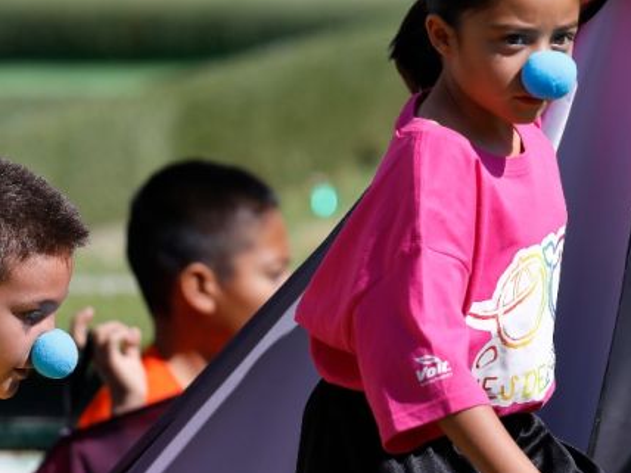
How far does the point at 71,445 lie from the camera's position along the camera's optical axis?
8.39 metres

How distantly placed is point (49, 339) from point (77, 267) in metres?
9.77

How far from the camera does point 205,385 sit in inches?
278

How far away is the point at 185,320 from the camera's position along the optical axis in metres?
9.32

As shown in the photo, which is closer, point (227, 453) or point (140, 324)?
point (227, 453)

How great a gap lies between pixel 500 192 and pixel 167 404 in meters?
2.69

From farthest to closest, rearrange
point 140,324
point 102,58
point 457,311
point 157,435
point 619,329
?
point 102,58 → point 140,324 → point 619,329 → point 157,435 → point 457,311

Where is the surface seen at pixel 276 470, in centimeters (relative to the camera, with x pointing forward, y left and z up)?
(721, 7, -43)

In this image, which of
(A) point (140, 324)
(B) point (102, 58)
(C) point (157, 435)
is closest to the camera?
(C) point (157, 435)

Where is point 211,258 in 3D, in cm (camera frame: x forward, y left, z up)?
(932, 25, -5)

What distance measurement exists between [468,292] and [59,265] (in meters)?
0.74

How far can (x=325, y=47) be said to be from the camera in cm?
2369

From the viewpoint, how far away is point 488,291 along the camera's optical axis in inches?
231

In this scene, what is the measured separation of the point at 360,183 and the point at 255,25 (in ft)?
41.4

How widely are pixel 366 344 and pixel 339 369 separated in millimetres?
392

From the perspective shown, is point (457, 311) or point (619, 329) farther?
point (619, 329)

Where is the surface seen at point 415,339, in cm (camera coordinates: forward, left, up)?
(557, -14, -15)

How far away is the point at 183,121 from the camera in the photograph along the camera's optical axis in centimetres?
2162

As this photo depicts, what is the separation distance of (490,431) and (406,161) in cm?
44

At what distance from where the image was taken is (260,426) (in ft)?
23.4

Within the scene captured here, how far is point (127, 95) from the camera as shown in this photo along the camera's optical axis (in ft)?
77.5

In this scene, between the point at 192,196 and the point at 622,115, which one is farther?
the point at 192,196

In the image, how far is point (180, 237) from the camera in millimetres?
9405
